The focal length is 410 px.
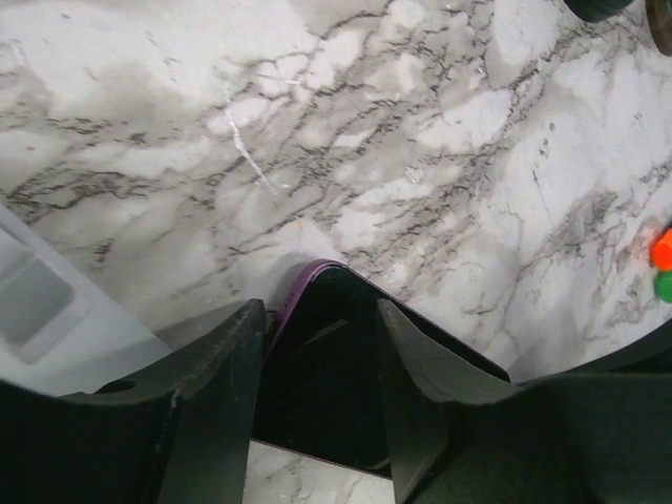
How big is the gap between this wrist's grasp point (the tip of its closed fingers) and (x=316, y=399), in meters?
0.037

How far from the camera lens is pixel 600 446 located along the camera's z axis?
31 mm

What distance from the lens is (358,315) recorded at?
165 millimetres

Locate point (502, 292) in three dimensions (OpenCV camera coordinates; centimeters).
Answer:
(9.4, 2.0, 23.7)

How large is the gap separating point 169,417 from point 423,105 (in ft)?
0.572

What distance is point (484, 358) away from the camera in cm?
21.9

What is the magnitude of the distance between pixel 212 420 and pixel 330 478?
120 millimetres

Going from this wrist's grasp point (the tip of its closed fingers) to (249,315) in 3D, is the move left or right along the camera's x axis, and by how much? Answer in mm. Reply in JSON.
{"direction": "left", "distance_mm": 20}

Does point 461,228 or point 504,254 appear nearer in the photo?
point 461,228

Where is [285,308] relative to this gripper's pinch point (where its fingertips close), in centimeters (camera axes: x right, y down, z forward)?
(-1.4, 0.0, 0.5)

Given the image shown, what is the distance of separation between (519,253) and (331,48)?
0.158m

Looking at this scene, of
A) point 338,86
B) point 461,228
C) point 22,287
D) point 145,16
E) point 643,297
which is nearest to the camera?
point 22,287

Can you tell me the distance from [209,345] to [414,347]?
4.9 cm

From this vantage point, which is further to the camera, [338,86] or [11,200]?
[338,86]

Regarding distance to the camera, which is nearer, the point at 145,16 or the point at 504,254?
the point at 145,16

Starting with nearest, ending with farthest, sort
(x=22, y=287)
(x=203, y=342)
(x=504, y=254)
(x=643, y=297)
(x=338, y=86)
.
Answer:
(x=22, y=287) → (x=203, y=342) → (x=338, y=86) → (x=504, y=254) → (x=643, y=297)

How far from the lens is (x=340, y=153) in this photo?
0.169 metres

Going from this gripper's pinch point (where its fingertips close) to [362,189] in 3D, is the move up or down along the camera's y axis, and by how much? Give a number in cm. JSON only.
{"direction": "up", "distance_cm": 4.8}

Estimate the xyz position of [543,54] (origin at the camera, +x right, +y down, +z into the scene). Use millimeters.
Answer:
(121, -121, 242)

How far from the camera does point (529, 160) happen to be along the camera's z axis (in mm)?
242

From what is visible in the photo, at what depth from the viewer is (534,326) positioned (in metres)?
0.259

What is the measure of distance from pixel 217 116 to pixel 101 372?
89 millimetres

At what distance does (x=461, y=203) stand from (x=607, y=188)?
16.1 centimetres

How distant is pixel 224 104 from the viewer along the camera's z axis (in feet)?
0.463

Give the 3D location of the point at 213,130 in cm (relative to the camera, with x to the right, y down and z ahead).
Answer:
(-4.3, -4.3, 14.0)

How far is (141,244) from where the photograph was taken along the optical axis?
13.0 centimetres

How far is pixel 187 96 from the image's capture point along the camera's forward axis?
13.4 cm
